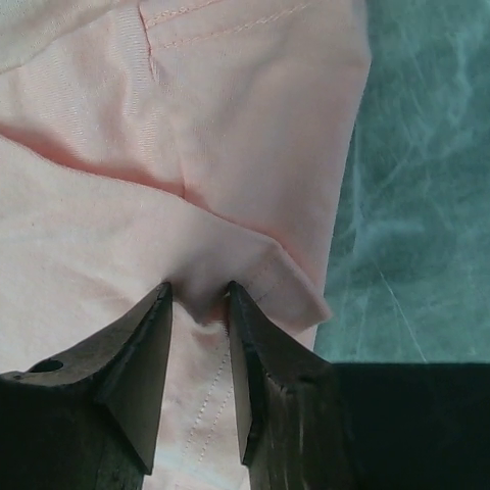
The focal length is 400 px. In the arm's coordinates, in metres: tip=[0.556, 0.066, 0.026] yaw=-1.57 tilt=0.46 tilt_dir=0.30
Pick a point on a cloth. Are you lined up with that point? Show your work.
Cloth: pixel (84, 152)
Going straight down, the gripper lands at: (199, 292)
Offset right in the picture ≈ -0.039 m
Offset up in the picture ≈ 0.051 m
Picture right, in the arm's axes = (cos(yaw), sin(yaw)) = (cos(-1.57), sin(-1.57)) = (0.001, -1.000)
Picture up, in the arm's axes = (-sin(yaw), cos(yaw)) = (1.000, 0.001)
Move = offset right * picture right + offset up * picture up = -0.039 * (0.001, -1.000) + 0.051 * (1.000, 0.001) = (0.051, 0.039) m
Goal = tip + move = (0.556, 0.066) + (0.051, 0.039) = (0.607, 0.105) m
Distance to move = sqrt(0.051^2 + 0.039^2) = 0.064 m
Lined up (within 0.02 m)? 0.064 >= 0.02, so no
